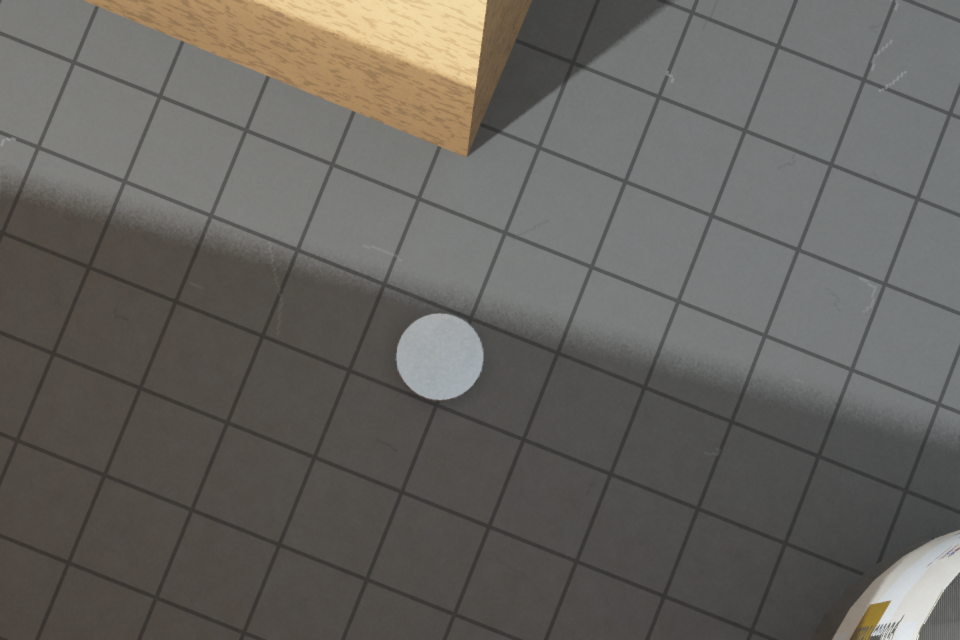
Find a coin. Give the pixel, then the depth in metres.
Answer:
[439,357], 0.711 metres

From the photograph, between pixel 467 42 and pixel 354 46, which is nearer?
pixel 467 42

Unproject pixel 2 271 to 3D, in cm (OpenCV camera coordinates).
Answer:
(-10.4, -1.1, 71.3)

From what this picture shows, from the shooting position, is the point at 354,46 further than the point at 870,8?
No

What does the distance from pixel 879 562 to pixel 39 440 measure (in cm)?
18.4

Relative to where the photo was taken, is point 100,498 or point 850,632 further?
point 100,498

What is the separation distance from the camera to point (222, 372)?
2.333 feet

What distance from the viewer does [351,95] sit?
0.70 metres

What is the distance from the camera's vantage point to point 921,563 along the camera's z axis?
24.38 inches

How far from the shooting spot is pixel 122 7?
70.9cm

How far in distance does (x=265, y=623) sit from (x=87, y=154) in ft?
0.36

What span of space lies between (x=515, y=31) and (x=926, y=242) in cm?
10.2

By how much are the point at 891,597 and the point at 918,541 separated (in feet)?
0.32

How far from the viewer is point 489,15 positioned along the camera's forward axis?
58.3 centimetres

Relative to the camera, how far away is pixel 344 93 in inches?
27.62

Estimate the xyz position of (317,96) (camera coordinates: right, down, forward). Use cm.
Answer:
(-3.6, -4.9, 71.9)

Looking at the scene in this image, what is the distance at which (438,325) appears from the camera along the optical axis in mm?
712

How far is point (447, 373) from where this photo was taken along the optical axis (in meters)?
0.71
